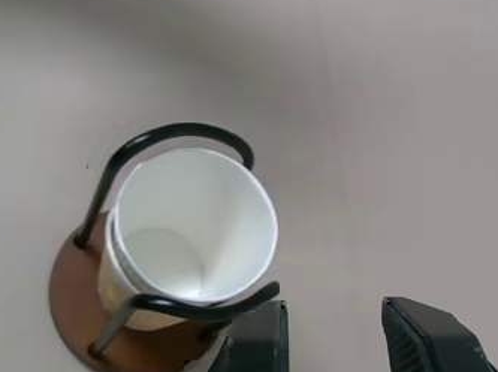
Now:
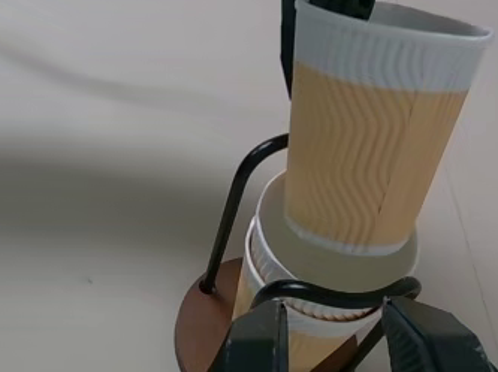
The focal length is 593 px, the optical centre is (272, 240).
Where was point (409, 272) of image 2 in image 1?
[269, 277]
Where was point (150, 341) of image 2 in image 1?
[26, 305]
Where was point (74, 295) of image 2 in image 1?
out of view
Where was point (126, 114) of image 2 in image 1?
out of view
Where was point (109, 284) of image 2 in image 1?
out of view
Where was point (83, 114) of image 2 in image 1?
out of view
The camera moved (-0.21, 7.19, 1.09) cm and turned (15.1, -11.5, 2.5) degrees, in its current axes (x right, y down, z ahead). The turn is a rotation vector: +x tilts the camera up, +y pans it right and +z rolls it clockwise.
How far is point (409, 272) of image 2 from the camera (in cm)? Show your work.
Same point in image 1: (269, 277)
Lens distortion: small
With the camera's turn undone = (269, 277) rotated by (-15.1, 11.5, -2.5) degrees = (399, 441)
Parallax in y = 441 - 272 = 169 px
Pixels from centre = 441 - 240 = 201 px
Depth = (focal length × move down - pixels from centre × move ahead) / parallax = (593 × 7.19 - 201 × 1.09) / 169 = (4263.67 - 219.09) / 169 = 4044.58 / 169 = 23.9 cm
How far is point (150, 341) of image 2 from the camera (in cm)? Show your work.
Same point in image 1: (26, 305)
Lens distortion: small
With the camera's turn undone = (26, 305) rotated by (-15.1, 11.5, -2.5) degrees = (152, 471)
Parallax in y = 471 - 341 = 130 px
Pixels from centre = 471 - 240 = 231 px
Depth = (focal length × move down - pixels from centre × move ahead) / parallax = (593 × 7.19 - 231 × 1.09) / 130 = (4263.67 - 251.79) / 130 = 4011.88 / 130 = 30.9 cm
